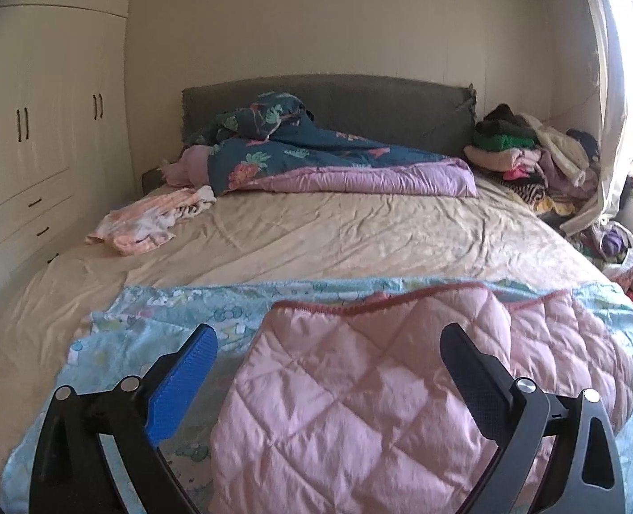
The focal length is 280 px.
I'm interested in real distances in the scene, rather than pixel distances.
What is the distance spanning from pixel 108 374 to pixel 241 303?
0.28 m

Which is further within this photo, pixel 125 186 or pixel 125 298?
pixel 125 186

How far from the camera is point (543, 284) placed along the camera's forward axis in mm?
512

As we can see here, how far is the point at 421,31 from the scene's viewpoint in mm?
1457

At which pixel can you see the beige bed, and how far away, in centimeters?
(350, 235), 76.3 centimeters

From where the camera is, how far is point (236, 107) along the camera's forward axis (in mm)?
1612

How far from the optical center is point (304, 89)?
5.301ft

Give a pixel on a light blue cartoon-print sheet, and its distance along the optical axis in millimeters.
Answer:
(157, 306), 458 millimeters

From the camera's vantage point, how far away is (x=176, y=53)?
5.207 feet

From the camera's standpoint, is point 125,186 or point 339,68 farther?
point 125,186

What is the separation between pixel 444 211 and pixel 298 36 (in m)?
1.72

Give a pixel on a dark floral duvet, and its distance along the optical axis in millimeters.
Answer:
(309,155), 1132 millimeters

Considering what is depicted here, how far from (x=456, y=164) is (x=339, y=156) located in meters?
0.56

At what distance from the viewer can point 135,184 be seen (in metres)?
2.18

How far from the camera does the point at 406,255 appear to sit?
2.149 ft

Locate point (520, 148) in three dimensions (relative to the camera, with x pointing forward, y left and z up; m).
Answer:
(1.212, -1.215, 0.645)

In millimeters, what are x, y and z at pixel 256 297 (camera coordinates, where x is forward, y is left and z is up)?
(492, 110, -75)

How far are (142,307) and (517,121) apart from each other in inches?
86.21

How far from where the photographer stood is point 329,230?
793 millimetres

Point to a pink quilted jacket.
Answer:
(372, 419)

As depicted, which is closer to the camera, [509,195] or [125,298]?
[125,298]

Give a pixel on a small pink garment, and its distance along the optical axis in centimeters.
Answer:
[148,222], 79.4 centimeters
